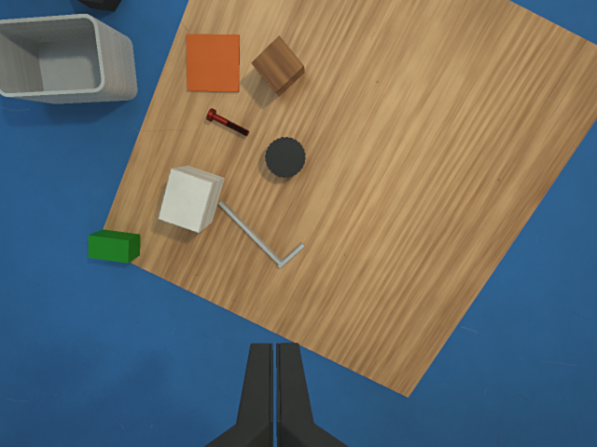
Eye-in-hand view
to get to the bolt near x=226, y=122, which way does the gripper go and how far on each axis Answer: left by 4.2 centimeters, then up by 4.3 centimeters, then forward by 24.3 centimeters
Give the sideways, vertical and forward/back distances from the fingertips to the tile near x=213, y=62. Answer: left by 5.2 centimeters, then up by 9.1 centimeters, then forward by 25.9 centimeters
How far ahead along the tool axis is the block near x=279, y=66 from the TCP? Answer: 22.5 centimeters
Describe the move, relative to the hand, that would put the fingertips at the bin near x=61, y=60. Answer: left by 19.2 centimeters, then up by 9.3 centimeters, then forward by 27.6 centimeters
